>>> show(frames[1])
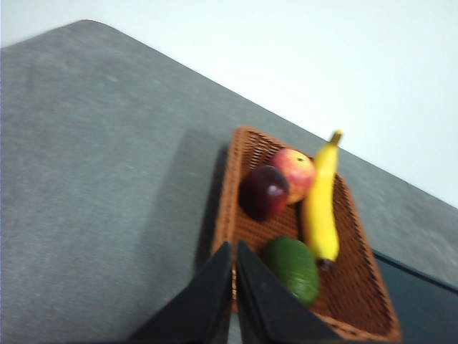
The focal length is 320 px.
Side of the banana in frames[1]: right.
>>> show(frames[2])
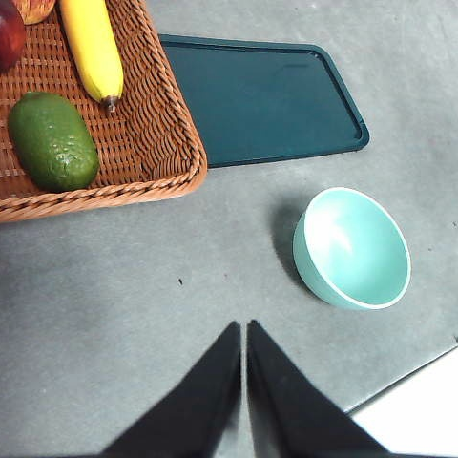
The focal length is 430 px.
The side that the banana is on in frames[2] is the left.
